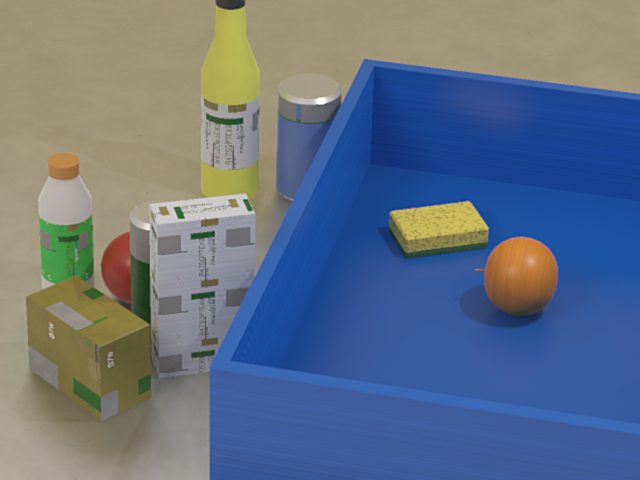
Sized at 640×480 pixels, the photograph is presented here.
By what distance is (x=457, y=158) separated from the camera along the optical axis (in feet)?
7.843

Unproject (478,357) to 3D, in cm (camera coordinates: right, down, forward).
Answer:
(14.8, 11.0, 210.3)

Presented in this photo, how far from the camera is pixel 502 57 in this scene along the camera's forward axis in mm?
2656

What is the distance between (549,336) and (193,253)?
364mm

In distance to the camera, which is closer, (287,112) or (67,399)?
(67,399)

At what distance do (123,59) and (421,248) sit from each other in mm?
546

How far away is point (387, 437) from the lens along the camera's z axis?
6.113ft

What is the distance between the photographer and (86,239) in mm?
2158

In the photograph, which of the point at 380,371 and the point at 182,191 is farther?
the point at 182,191

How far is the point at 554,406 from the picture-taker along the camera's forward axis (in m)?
2.038

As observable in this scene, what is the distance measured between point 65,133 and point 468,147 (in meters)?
0.444

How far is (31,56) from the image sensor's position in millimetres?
2627

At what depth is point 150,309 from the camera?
208.3cm

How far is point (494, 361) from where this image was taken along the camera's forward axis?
209.8 centimetres

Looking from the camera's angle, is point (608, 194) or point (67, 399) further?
point (608, 194)

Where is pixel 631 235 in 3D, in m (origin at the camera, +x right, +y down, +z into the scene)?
(0.318, -0.005, 2.303)

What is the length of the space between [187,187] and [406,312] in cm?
32.7
